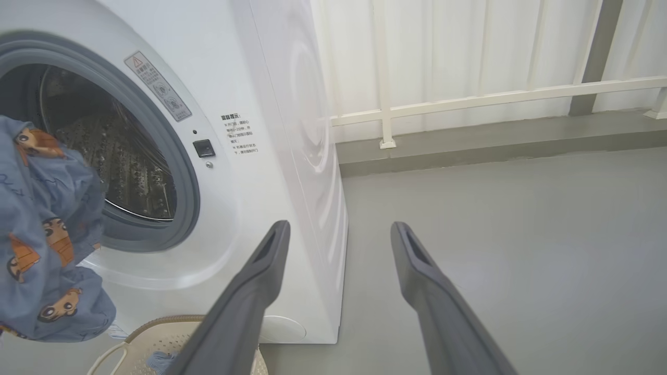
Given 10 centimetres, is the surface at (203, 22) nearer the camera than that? no
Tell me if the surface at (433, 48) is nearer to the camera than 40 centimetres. no
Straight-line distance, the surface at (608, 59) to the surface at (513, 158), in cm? 46.6 centimetres
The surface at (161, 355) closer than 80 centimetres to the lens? yes
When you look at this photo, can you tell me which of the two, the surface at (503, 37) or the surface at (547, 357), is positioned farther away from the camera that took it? the surface at (503, 37)
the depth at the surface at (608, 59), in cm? 82.0 centimetres
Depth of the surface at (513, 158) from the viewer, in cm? 90.0 centimetres
